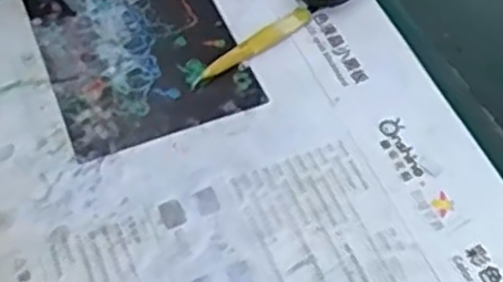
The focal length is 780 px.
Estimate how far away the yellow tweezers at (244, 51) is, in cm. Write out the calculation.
Edge pixels: (193, 81), (312, 14)
True size across the view ≈ 11.0 cm
Size in pixels = sqrt((312 - 193)^2 + (81 - 14)^2) = 137 px
Distance = focal length * true size / size in pixels = 780 * 11.0 / 137 = 62.6 cm
